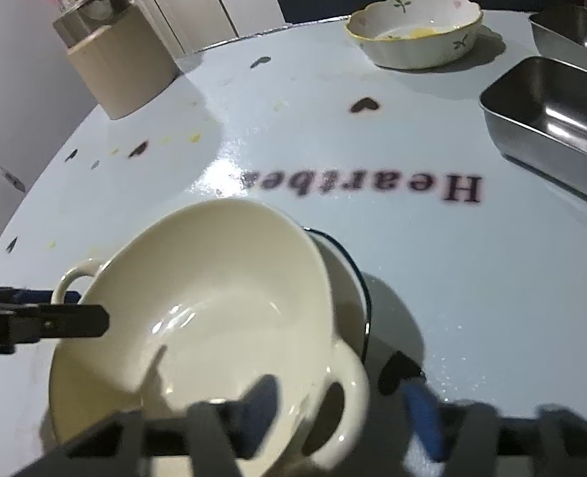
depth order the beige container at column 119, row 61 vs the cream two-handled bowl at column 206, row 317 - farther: the beige container
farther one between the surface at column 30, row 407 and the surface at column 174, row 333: the surface at column 30, row 407
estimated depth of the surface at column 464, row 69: 34.6 centimetres
